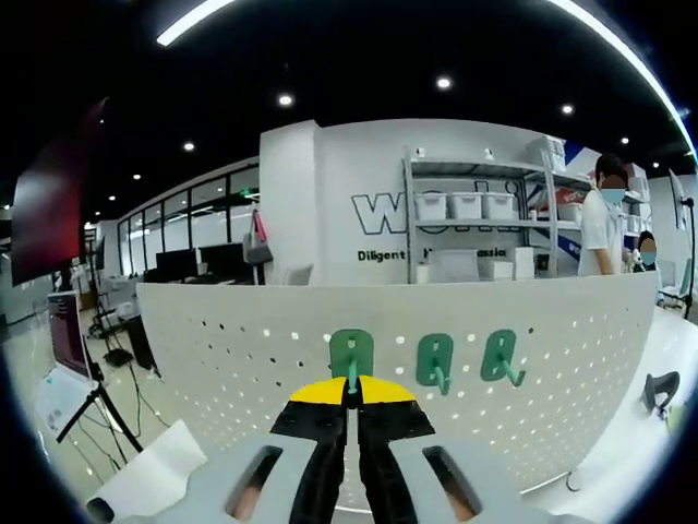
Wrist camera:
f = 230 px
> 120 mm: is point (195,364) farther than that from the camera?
Yep.
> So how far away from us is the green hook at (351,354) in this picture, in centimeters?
14.9
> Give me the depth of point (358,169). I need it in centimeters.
247.6
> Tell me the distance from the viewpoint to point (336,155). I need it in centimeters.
250.4
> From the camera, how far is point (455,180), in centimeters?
227.5
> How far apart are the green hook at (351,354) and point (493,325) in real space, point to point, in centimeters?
10.1
